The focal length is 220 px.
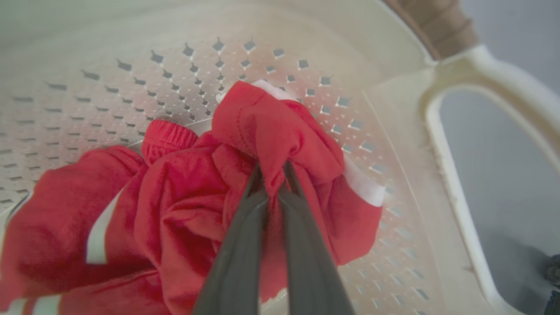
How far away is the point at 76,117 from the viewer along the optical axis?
10.9 centimetres

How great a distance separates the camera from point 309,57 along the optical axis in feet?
0.33

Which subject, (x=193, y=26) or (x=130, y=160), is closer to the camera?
(x=193, y=26)

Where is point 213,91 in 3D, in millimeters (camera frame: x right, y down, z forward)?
(-40, -37, 134)

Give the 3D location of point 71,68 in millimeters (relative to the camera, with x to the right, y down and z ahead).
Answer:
(-78, -31, 78)

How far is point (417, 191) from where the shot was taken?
4.18 inches

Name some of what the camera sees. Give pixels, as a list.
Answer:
- clothes (183,197)

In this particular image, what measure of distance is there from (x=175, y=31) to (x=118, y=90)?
47 millimetres

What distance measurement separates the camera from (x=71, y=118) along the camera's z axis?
0.11 m

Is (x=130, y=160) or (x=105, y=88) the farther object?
(x=130, y=160)

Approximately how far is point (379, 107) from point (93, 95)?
13.4 cm

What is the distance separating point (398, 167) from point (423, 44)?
0.06 metres

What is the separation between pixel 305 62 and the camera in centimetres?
10.6

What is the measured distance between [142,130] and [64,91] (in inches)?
2.62

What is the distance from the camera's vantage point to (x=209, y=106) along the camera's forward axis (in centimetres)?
15.3

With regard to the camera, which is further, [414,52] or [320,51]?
[320,51]

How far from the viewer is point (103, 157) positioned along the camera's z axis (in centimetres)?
14.5

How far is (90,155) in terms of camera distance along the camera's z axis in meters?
0.14
